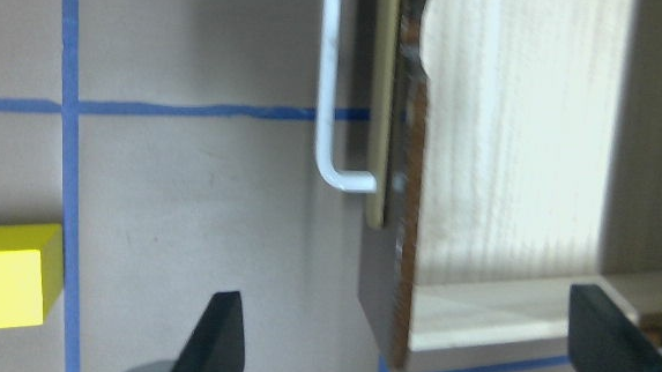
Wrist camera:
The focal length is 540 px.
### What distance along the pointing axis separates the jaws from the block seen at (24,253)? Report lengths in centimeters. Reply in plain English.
About 16.1 cm, forward only.

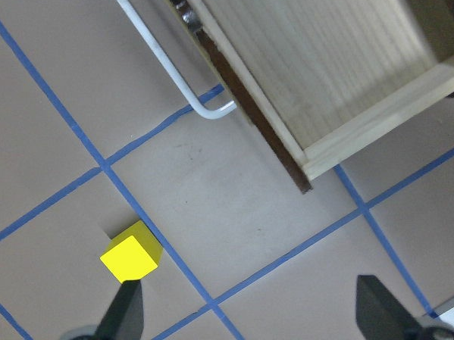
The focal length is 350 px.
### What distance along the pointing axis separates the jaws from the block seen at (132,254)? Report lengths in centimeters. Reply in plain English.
About 24.3 cm, forward only.

